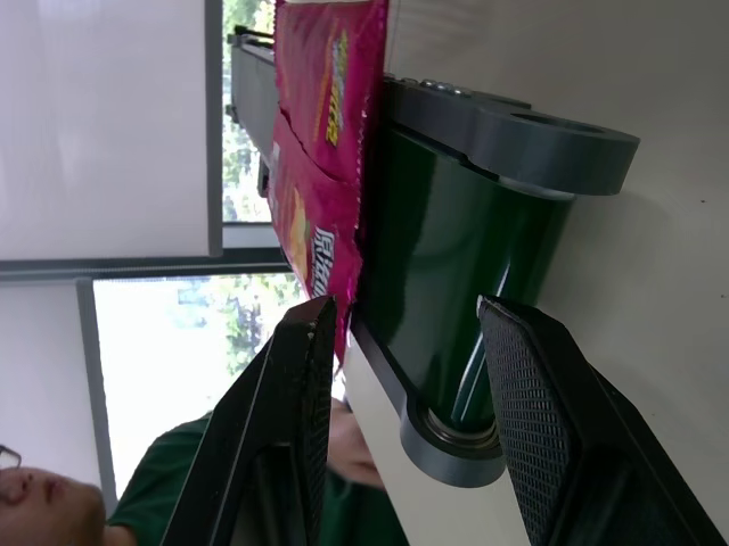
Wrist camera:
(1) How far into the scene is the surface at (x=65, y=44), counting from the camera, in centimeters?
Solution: about 83.6 cm
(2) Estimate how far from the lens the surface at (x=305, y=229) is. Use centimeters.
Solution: about 21.2 cm
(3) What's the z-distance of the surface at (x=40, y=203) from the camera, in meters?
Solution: about 0.938 m
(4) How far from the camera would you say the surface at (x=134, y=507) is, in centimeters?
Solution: about 79.9 cm
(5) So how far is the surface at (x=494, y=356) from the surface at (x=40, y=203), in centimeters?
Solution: about 111.9 cm
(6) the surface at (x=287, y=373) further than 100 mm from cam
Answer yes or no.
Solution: no
